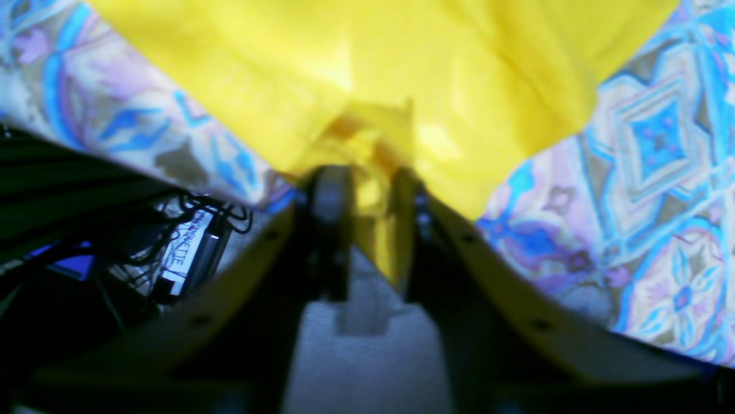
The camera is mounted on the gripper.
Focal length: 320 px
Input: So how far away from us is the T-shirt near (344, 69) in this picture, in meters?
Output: ~0.109 m
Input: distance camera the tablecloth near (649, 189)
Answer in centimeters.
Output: ~14.7 cm
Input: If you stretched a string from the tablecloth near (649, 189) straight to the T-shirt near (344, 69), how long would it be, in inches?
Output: ~6.0 in
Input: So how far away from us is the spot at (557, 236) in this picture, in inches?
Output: ~5.5 in
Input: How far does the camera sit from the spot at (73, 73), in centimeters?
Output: ~9.7 cm
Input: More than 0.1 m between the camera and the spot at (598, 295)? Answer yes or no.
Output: yes
